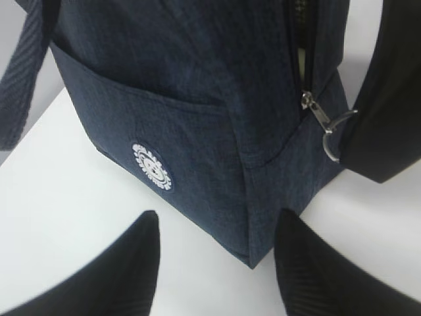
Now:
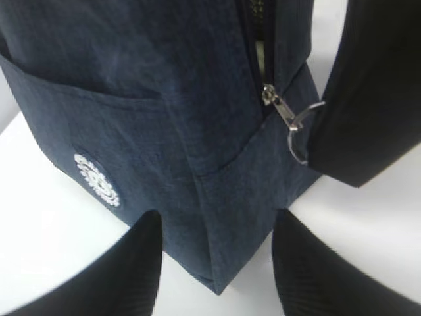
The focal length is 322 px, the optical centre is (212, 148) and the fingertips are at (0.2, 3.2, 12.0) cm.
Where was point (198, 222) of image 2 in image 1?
[241, 207]
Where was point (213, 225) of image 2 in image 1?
[255, 210]
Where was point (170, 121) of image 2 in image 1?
[229, 124]
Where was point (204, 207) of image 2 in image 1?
[249, 194]
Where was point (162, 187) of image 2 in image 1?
[215, 176]
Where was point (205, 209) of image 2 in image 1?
[250, 196]
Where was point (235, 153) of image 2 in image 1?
[278, 150]
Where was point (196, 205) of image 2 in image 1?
[242, 192]
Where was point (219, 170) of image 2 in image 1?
[265, 164]
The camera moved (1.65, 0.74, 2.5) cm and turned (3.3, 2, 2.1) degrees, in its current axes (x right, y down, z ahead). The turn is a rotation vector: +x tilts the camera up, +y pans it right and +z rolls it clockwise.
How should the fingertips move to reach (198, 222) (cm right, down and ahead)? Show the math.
In image 1: (241, 207)
Lens distortion: small
Corrected for the turn = (241, 207) rotated by (-3.3, -2, -2.1) degrees = (232, 225)
Parallax in x = 232 - 198 = 34 px
Pixels from centre = 232 - 212 = 20 px
Depth = (focal length · move right - pixels from centre · move ahead) / parallax = (322 · 1.65 - 20 · 2.5) / 34 = (531.3 - 50) / 34 = 481.3 / 34 = 14.2 cm
Right of the camera = (x - centre x) · depth / focal length = (198 - 212) · 14.2 / 322 = -0.6 cm
Down from the camera = (y - centre y) · depth / focal length = (222 - 148) · 14.2 / 322 = 3.3 cm
Offset = (right, down, depth) - fingertips = (-0.6, 3.3, 14.2) - (0.2, 3.2, 12.0) = (-0.8, 0.1, 2.2) cm
Is that point where the fingertips would close? no
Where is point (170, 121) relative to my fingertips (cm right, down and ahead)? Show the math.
In image 1: (229, 124)
Lens distortion: small
Corrected for the turn = (229, 124) rotated by (-3.3, -2, -2.1) degrees = (217, 142)
Parallax in x = 217 - 170 = 47 px
Pixels from centre = 217 - 212 = 5 px
Depth = (focal length · move right - pixels from centre · move ahead) / parallax = (322 · 1.65 - 5 · 2.5) / 47 = (531.3 - 12.5) / 47 = 518.8 / 47 = 11.0 cm
Right of the camera = (x - centre x) · depth / focal length = (170 - 212) · 11.0 / 322 = -1.4 cm
Down from the camera = (y - centre y) · depth / focal length = (121 - 148) · 11.0 / 322 = -0.9 cm
Offset = (right, down, depth) - fingertips = (-1.4, -0.9, 11.0) - (0.2, 3.2, 12.0) = (-1.6, -4.1, -1.0) cm
Is that point where the fingertips would close? no
